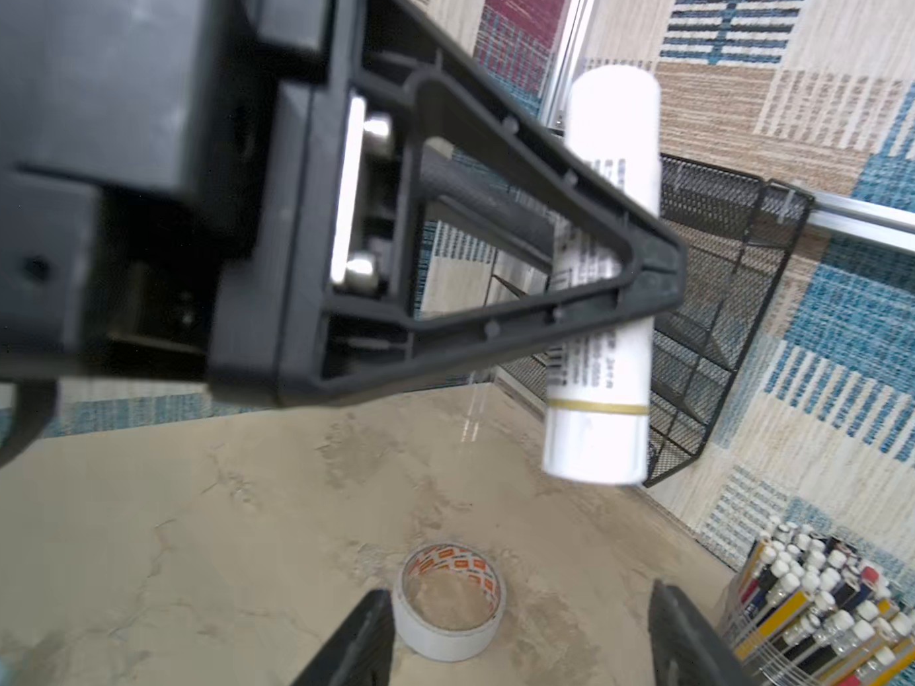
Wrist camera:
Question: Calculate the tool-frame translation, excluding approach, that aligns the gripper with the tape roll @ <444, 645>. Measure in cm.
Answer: 5.5 cm left and 22.8 cm down.

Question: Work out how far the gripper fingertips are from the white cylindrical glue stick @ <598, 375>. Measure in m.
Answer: 0.051 m.

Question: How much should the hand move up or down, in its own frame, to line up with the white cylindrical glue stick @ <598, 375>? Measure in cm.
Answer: 4.1 cm up.

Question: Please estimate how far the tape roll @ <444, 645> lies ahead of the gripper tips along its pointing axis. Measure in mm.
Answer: 142 mm.

